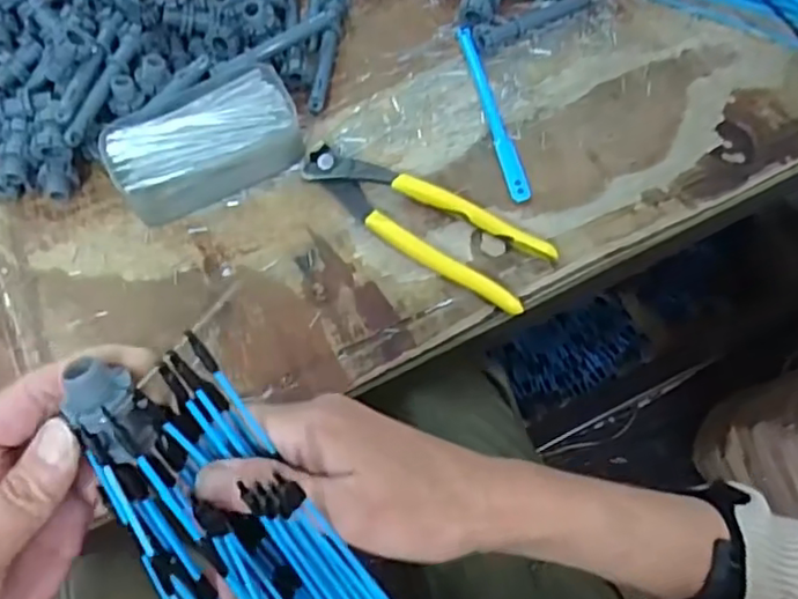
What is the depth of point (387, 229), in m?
0.436
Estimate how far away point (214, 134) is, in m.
0.446
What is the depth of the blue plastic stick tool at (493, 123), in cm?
48.4
